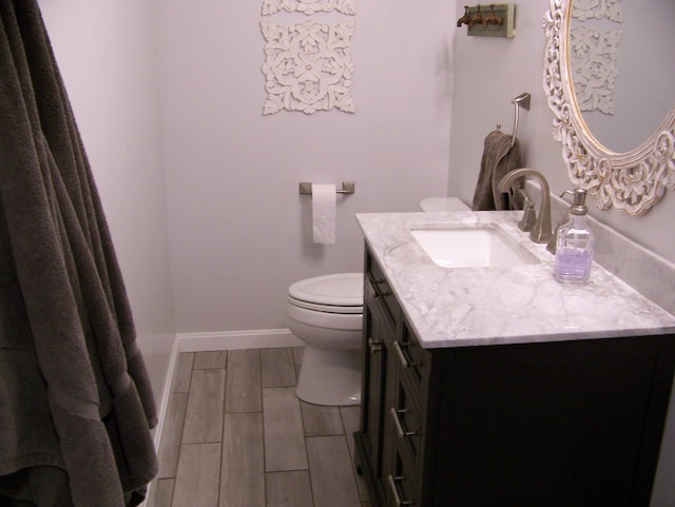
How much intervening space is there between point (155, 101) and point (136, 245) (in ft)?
2.51

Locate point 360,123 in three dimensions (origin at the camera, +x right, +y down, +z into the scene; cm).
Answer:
(9, -53, 299)

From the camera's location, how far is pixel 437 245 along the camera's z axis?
2.01m

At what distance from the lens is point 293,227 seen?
311 cm

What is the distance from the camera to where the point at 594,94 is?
1763 mm

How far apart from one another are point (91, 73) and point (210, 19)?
3.84 ft

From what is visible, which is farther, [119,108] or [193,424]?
[193,424]

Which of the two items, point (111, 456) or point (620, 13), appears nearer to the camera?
point (111, 456)

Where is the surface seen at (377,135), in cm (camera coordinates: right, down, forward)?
(16, -49, 302)

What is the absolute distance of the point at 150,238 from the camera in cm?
251

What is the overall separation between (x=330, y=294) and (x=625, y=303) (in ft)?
4.36

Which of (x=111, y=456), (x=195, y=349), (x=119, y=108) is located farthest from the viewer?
(x=195, y=349)

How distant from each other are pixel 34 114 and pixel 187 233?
2.05 metres

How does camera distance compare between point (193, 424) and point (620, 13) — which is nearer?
point (620, 13)

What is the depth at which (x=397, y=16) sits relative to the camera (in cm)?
288

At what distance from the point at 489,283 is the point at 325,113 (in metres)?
1.56

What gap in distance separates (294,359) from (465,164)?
3.62 ft

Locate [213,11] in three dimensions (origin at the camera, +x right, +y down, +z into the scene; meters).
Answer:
(-0.47, -0.93, 2.78)

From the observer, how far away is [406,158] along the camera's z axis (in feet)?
10.1

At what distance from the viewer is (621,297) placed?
1.53m

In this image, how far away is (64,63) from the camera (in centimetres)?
150

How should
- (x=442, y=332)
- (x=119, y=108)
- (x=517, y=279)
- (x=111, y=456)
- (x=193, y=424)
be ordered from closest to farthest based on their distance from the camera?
(x=111, y=456) < (x=442, y=332) < (x=517, y=279) < (x=119, y=108) < (x=193, y=424)

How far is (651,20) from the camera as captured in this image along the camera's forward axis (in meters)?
1.55
